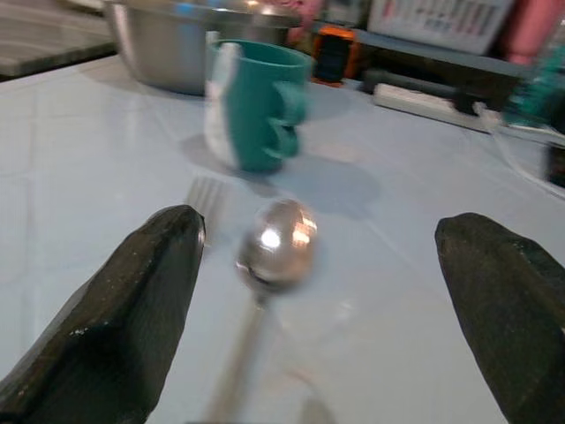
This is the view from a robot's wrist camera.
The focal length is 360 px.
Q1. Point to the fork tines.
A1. x=205, y=193

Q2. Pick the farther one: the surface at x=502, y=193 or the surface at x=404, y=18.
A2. surface at x=404, y=18

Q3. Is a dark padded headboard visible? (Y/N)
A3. N.

